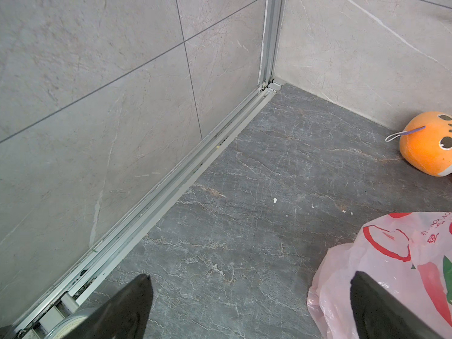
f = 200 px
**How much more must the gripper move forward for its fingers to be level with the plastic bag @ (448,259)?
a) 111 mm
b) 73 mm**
b

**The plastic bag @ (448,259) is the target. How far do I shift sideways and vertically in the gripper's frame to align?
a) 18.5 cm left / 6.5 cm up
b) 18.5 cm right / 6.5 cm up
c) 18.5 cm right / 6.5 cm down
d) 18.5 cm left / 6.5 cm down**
c

